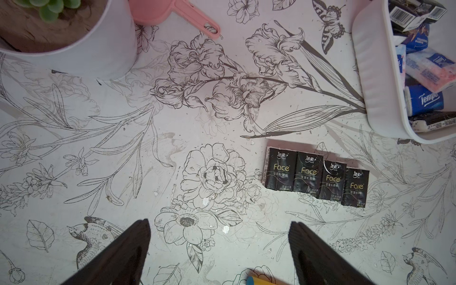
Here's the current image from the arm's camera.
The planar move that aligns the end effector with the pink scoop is 0.106 m to the left and 0.139 m up.
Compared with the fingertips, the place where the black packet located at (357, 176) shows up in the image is higher.
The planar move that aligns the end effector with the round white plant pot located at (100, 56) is 0.124 m to the left and 0.085 m up.
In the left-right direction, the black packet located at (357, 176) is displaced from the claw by 0.231 m to the right.
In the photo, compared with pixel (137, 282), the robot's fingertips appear higher.
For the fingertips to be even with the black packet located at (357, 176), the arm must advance 0.154 m.
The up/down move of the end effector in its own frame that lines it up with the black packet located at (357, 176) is 0.087 m down.
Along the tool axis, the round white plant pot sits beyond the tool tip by 0.120 m.
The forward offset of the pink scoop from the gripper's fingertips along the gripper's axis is 0.234 m.
